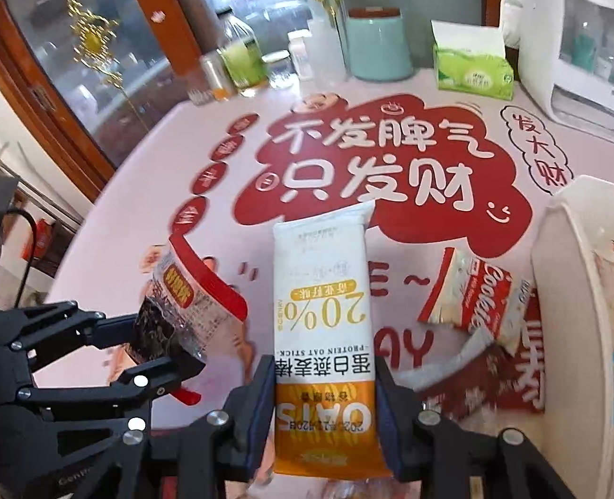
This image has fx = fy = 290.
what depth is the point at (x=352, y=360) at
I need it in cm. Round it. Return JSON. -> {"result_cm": 10}
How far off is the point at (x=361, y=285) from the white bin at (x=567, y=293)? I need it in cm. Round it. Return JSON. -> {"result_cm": 15}
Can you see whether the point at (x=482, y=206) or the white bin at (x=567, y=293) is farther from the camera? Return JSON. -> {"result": "point at (x=482, y=206)"}
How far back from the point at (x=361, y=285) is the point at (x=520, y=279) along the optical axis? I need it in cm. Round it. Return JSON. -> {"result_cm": 7}
